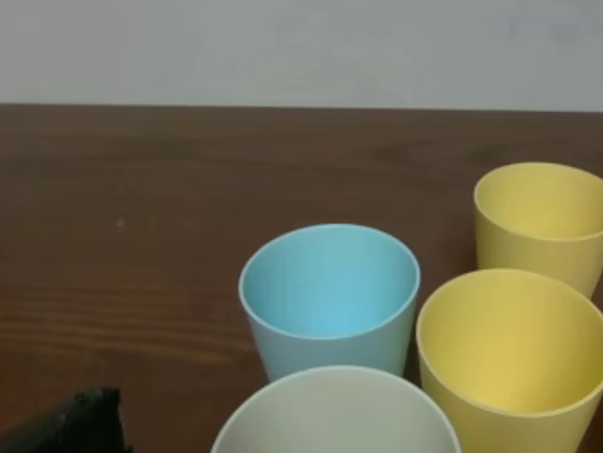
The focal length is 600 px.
The distance from the camera to the point at column 85, row 90 is 65 centimeters.
By my estimate, the point at column 110, row 211 is 48 centimeters from the camera.
The distance from the camera to the point at column 90, row 116 comes out to 63 centimeters.
In this photo, of the point at column 237, row 365 and the point at column 339, row 191, the more distant one is the point at column 339, row 191.
The vector from the point at column 339, row 191 to the point at column 237, row 365 has a length of 18 centimeters.
